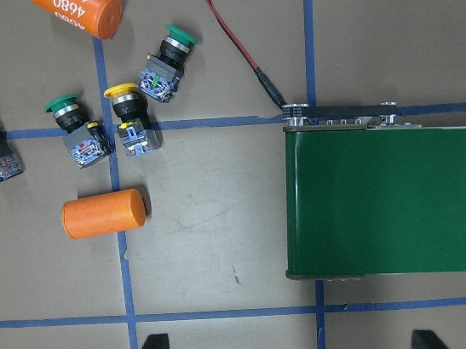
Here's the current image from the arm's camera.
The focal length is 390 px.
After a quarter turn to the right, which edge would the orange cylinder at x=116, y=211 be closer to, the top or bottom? Top.
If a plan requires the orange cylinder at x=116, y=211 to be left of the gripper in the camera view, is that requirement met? Yes.
